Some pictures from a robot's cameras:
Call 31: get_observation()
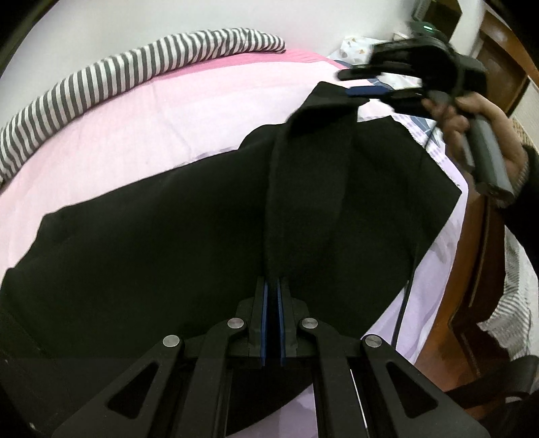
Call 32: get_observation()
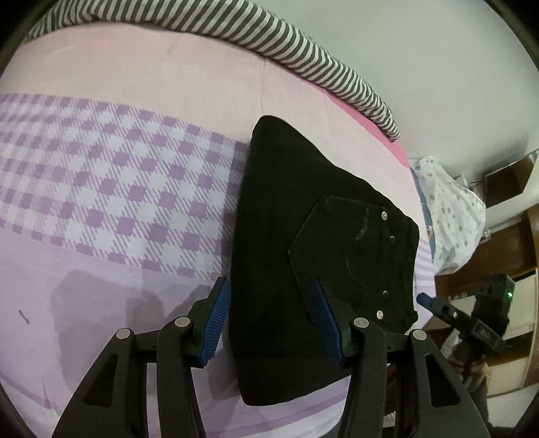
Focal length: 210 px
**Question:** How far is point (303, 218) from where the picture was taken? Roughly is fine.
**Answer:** about 158 mm

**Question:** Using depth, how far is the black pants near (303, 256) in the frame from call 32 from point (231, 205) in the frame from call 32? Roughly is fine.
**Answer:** about 71 mm

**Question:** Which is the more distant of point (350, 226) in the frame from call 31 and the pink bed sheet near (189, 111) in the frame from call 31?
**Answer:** the pink bed sheet near (189, 111) in the frame from call 31

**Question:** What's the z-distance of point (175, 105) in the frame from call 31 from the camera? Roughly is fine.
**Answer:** about 229 mm

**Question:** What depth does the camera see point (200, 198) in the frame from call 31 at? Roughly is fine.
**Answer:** about 147 mm

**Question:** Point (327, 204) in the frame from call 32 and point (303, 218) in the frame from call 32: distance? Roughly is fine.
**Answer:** about 28 mm

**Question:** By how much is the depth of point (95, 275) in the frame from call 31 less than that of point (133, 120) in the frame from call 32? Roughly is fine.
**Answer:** 23 mm

